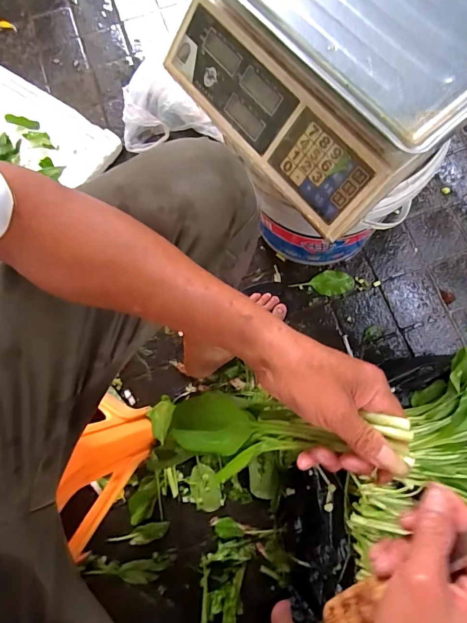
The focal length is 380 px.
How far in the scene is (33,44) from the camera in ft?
3.187

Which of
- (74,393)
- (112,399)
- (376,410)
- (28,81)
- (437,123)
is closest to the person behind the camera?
(376,410)

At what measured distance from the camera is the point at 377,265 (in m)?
0.763

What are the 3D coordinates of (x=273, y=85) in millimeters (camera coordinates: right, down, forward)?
(44, -250, 396)

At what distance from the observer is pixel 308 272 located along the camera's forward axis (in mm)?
784

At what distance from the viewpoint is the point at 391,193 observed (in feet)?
1.450

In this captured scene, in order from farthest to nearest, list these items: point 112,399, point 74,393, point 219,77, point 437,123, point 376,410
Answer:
point 112,399
point 219,77
point 74,393
point 437,123
point 376,410

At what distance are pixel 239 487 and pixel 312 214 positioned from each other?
543mm

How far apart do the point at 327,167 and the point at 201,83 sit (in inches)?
7.81

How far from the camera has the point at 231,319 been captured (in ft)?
0.935

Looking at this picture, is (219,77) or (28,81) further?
(28,81)

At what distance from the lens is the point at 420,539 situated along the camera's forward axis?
253 mm

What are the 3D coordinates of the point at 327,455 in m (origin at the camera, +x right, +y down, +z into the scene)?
(0.072, 0.107, 0.293)

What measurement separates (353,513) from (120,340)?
480mm

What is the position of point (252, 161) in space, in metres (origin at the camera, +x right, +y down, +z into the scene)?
(0.024, -0.180, 0.438)

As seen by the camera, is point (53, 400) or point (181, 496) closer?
point (53, 400)

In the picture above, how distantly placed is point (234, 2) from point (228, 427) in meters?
0.427

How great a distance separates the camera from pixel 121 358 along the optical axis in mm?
377

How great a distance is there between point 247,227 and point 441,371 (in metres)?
0.411

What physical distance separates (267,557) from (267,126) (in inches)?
28.13

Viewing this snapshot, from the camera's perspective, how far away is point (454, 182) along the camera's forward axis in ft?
2.529

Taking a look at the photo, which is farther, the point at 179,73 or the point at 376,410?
the point at 179,73

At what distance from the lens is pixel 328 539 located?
0.614m
